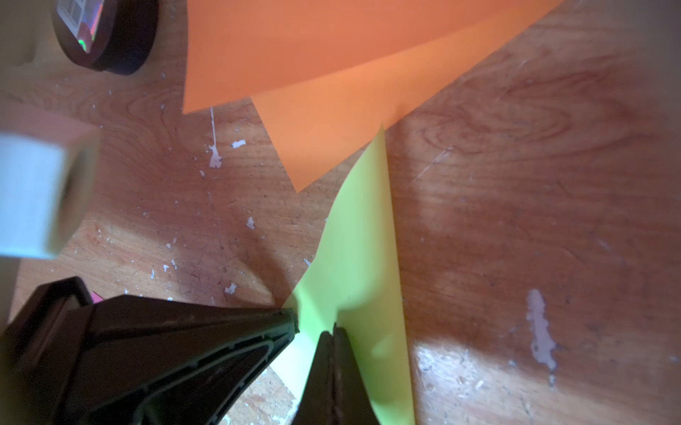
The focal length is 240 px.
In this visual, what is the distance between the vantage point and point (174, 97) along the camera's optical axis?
15.7cm

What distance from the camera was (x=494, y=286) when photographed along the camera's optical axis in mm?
93

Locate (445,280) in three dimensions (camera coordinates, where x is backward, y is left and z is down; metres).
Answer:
(-0.100, -0.047, 0.028)

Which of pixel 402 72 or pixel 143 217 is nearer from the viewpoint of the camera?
pixel 402 72

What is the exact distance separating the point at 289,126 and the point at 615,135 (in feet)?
0.406

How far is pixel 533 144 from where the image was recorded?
84mm

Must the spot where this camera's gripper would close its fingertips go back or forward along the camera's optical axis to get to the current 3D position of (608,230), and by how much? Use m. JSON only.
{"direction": "back", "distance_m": 0.017}

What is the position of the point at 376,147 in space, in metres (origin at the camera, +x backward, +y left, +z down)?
(-0.106, -0.019, -0.025)

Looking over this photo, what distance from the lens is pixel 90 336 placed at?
84 mm

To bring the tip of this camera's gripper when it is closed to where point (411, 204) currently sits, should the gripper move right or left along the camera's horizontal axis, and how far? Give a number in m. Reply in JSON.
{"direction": "right", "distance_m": 0.033}

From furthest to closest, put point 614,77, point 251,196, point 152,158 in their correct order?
point 152,158 → point 251,196 → point 614,77

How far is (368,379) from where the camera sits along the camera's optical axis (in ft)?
0.344

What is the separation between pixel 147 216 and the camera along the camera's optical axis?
7.15 inches

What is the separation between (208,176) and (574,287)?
182 millimetres

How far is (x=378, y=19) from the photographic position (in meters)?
0.101

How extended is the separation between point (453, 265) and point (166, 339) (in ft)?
0.382

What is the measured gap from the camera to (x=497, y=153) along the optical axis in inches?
3.49

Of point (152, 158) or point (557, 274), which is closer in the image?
point (557, 274)

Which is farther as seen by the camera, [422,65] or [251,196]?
[251,196]

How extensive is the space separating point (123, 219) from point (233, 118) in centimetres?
14.1

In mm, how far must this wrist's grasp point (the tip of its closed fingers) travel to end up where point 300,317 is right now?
40

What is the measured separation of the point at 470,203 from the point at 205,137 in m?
0.149

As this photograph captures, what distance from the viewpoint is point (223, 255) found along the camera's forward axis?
152 mm

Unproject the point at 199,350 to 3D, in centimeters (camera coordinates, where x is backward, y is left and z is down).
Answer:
(-9.1, 5.1, 5.1)

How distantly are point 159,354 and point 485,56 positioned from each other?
15.6 centimetres

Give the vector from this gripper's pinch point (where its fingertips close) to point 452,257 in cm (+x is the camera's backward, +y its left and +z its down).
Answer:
(-0.3, -4.8, -3.2)

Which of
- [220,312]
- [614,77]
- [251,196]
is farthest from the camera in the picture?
[251,196]
